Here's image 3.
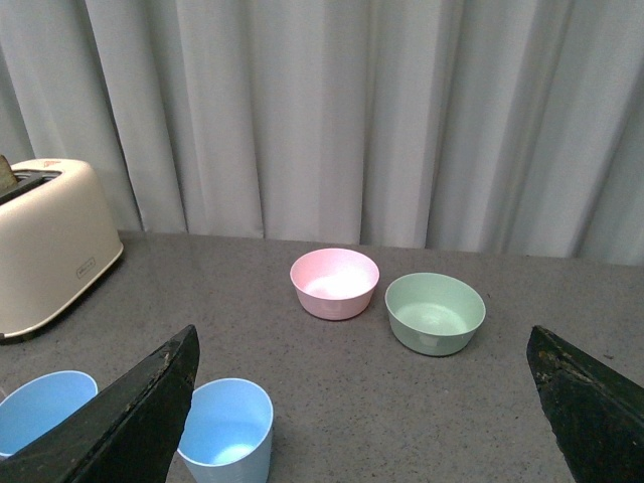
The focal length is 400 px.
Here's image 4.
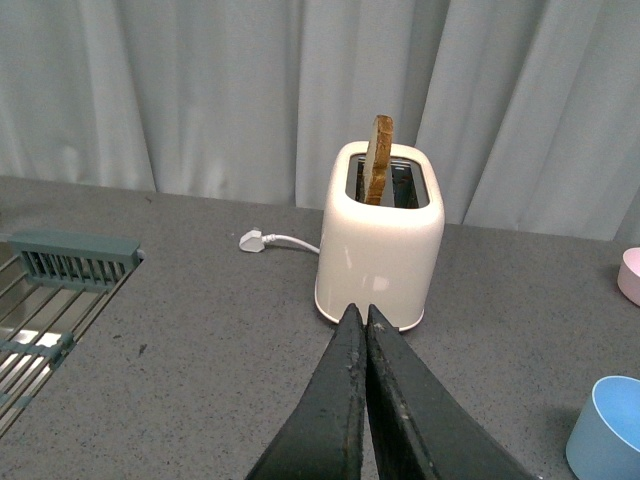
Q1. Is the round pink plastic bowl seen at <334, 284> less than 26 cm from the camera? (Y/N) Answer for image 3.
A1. N

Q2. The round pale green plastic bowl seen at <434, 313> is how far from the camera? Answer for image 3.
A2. 53 cm

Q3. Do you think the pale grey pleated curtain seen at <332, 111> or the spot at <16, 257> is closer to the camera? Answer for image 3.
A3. The spot at <16, 257>

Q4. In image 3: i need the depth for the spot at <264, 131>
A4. 63 cm

